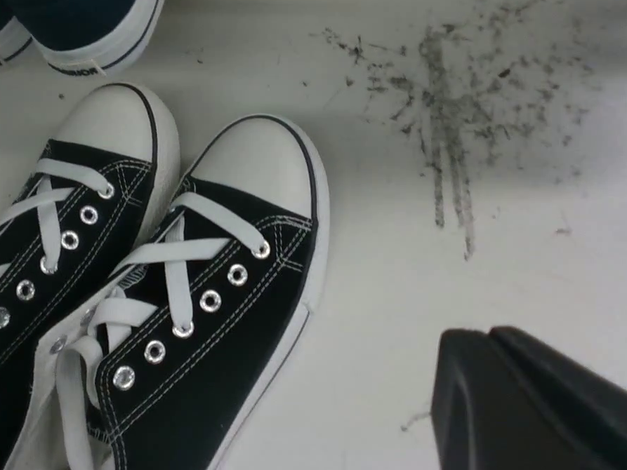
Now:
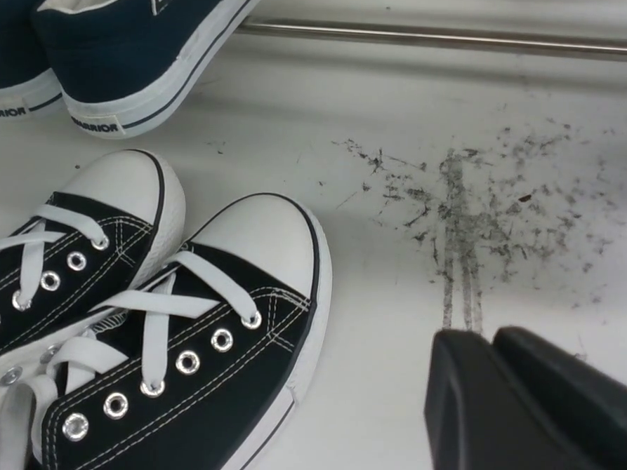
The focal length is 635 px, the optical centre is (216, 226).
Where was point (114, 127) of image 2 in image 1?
[93, 70]
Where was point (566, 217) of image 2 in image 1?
[544, 89]
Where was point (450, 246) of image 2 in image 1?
[436, 135]
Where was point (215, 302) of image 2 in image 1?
[225, 240]
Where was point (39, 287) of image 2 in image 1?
[61, 248]
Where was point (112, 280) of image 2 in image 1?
[125, 224]
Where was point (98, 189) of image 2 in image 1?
[92, 135]
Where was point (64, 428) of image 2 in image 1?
[115, 381]
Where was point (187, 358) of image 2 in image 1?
[209, 298]
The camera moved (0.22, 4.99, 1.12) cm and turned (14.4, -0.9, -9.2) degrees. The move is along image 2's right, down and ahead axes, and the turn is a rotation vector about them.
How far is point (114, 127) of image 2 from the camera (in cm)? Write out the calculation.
In image 1: (93, 70)
Lens distortion: small
Corrected for the turn = (93, 70) rotated by (-14.4, 0.9, 9.2) degrees = (120, 216)
Shift in y = 216 - 127 = 89 px
Pixels from centre = 216 - 226 = -10 px
Depth = (focal length * move down - pixels from centre * move ahead) / shift = (635 * 4.99 - (-10) * 1.12) / 89 = (3168.65 - (-11.2)) / 89 = 3179.85 / 89 = 35.7 cm
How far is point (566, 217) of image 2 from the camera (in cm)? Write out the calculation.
In image 1: (544, 89)
Lens distortion: small
Corrected for the turn = (544, 89) rotated by (-14.4, 0.9, 9.2) degrees = (558, 304)
Shift in y = 304 - 217 = 87 px
Pixels from centre = 304 - 226 = 78 px
Depth = (focal length * move down - pixels from centre * move ahead) / shift = (635 * 4.99 - 78 * 1.12) / 87 = (3168.65 - 87.36) / 87 = 3081.29 / 87 = 35.4 cm
